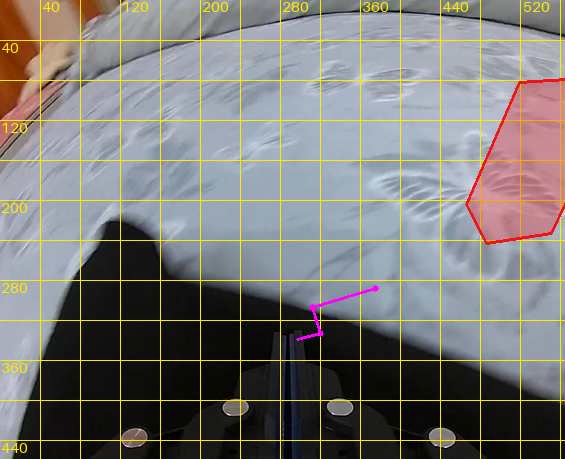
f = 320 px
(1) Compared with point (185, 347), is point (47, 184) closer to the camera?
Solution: no
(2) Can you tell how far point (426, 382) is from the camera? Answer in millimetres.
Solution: 121 millimetres
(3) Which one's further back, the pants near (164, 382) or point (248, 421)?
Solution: the pants near (164, 382)
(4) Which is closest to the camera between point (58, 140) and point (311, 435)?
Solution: point (311, 435)
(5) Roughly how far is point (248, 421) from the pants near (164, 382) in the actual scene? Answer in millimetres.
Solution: 85 millimetres
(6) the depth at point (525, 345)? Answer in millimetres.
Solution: 127 millimetres
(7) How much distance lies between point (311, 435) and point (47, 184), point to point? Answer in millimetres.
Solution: 528 millimetres
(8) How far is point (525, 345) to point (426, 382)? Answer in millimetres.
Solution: 66 millimetres
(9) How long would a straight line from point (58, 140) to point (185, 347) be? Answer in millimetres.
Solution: 639 millimetres
